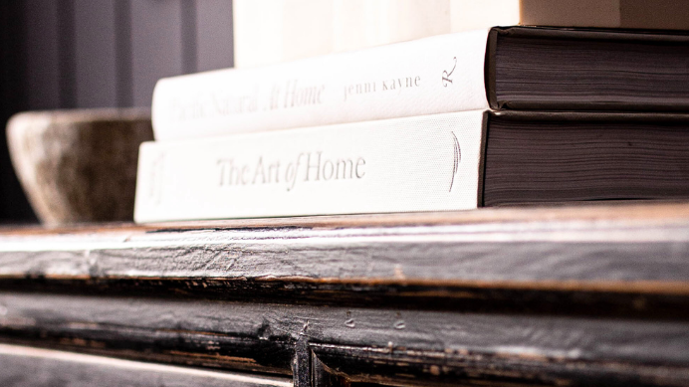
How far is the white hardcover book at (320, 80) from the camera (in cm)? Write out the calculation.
Opposite edges: (151, 101), (485, 70)
Physical size ≈ 15.2 cm
Size in pixels = √((485 - 151)² + (101 - 70)²) = 335 px
Focal length ≈ 1480 px
Distance = focal length · physical size / size in pixels = 1480 · 15.2 / 335 = 67.2 cm
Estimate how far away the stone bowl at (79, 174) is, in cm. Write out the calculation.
Opposite edges: (6, 137), (152, 137)
Physical size ≈ 10.3 cm
Size in pixels = 152 - 6 = 146 px
Distance = focal length · physical size / size in pixels = 1480 · 10.3 / 146 = 104.4 cm
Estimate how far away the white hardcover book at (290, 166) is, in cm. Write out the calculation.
Opposite edges: (137, 184), (482, 159)
Physical size ≈ 15.9 cm
Size in pixels = √((482 - 137)² + (184 - 159)²) = 346 px
Distance = focal length · physical size / size in pixels = 1480 · 15.9 / 346 = 68.0 cm
